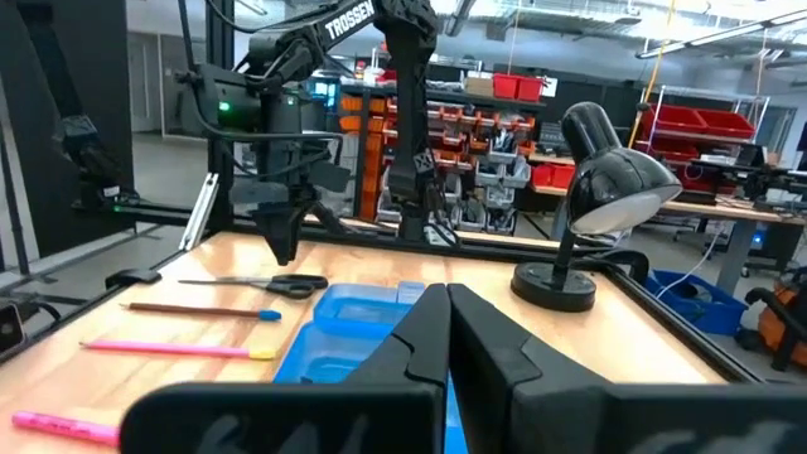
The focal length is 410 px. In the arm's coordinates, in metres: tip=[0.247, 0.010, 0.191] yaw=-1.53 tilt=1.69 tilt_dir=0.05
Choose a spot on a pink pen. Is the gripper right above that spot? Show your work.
Pink pen: pixel (119, 346)
Spot straight below the gripper: below the picture
Error right in the picture ≈ -0.266 m
Error up in the picture ≈ 0.248 m
Picture right, in the arm's axes = (cos(yaw), sin(yaw)) = (cos(-1.53), sin(-1.53)) = (0.041, -0.999)
Picture up, in the arm's axes = (-sin(yaw), cos(yaw)) = (0.999, 0.041)
Move = error right * picture right + error up * picture up = -0.266 * (0.041, -0.999) + 0.248 * (0.999, 0.041) = (0.237, 0.276) m
Target = tip + move = (0.247, 0.010) + (0.237, 0.276) = (0.484, 0.286) m
Length of the move = sqrt(0.237^2 + 0.276^2) = 0.364 m
Lined up (within 0.02 m)? 0.364 >= 0.02, so no
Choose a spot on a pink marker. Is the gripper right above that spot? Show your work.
Pink marker: pixel (52, 424)
Spot straight below the gripper: below the picture
Error right in the picture ≈ -0.244 m
Error up in the picture ≈ 0.147 m
Picture right, in the arm's axes = (cos(yaw), sin(yaw)) = (cos(-1.53), sin(-1.53)) = (0.041, -0.999)
Picture up, in the arm's axes = (-sin(yaw), cos(yaw)) = (0.999, 0.041)
Move = error right * picture right + error up * picture up = -0.244 * (0.041, -0.999) + 0.147 * (0.999, 0.041) = (0.137, 0.250) m
Target = tip + move = (0.247, 0.010) + (0.137, 0.250) = (0.384, 0.260) m
Length of the move = sqrt(0.137^2 + 0.250^2) = 0.285 m
Lined up (within 0.02 m)? 0.285 >= 0.02, so no
